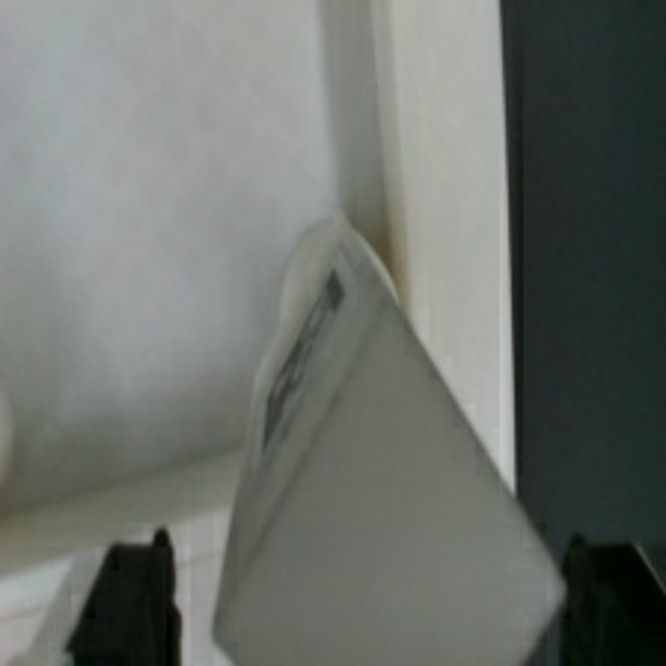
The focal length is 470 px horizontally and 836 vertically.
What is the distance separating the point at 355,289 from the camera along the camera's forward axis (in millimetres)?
68

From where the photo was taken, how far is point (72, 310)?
135 mm

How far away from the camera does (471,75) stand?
112mm

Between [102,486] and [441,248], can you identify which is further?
[102,486]

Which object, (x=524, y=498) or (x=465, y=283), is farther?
(x=524, y=498)

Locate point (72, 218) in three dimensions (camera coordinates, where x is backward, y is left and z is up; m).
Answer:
(-0.132, 0.074, 0.017)

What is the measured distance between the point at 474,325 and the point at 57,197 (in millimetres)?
115

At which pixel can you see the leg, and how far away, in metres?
(373, 447), 0.055 metres

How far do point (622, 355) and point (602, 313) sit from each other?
1.2 cm

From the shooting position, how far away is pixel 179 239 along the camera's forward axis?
0.445ft

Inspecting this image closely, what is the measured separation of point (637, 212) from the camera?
0.501 ft

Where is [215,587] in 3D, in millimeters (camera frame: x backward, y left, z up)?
(-123, 32, -38)

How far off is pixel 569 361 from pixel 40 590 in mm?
160

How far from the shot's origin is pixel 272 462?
0.066 metres

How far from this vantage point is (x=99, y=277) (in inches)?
5.31

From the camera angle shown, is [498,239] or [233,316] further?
[233,316]

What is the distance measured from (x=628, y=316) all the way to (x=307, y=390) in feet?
0.445

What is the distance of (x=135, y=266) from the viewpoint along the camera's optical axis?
0.135m
